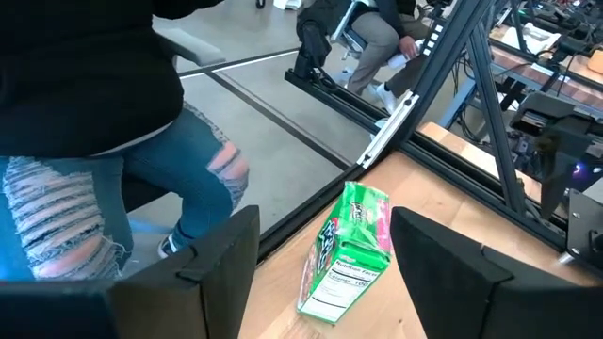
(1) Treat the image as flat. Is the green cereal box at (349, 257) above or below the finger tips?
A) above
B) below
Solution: B)
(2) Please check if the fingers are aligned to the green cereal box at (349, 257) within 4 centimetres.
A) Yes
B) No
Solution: B)
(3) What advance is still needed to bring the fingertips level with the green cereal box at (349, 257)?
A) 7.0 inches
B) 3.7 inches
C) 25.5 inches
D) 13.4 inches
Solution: B)
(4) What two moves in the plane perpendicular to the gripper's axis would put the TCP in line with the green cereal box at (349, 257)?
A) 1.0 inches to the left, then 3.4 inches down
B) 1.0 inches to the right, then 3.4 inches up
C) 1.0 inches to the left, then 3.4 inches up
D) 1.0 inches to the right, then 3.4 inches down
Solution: D)
